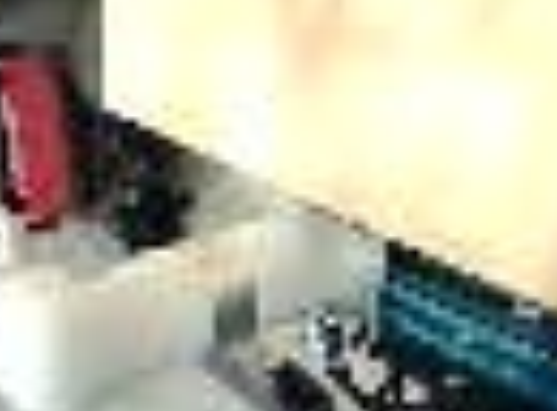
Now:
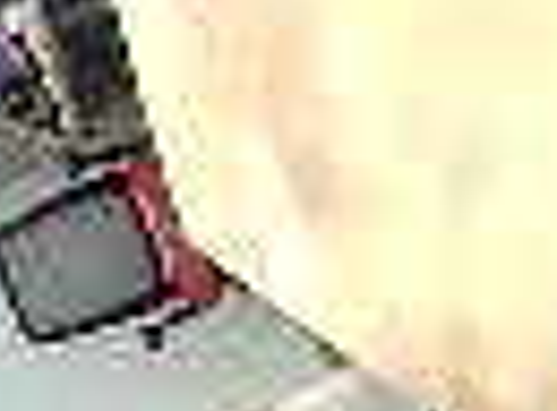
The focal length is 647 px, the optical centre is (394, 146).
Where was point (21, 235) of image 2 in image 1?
out of view
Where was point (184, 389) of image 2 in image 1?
hidden
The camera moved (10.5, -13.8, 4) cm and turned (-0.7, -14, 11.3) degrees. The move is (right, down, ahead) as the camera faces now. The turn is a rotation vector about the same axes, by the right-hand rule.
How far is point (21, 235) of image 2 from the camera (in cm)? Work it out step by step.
Same point in image 1: out of view, so can't triangulate
Depth by eye ≈ 197.8 cm
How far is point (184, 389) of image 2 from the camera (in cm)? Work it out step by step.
Same point in image 1: hidden, so can't triangulate
Depth by eye ≈ 214.8 cm
